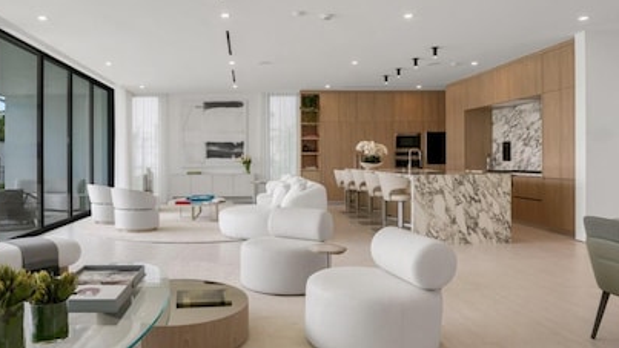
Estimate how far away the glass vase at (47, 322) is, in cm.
199.0
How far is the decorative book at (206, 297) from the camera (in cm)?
316.0
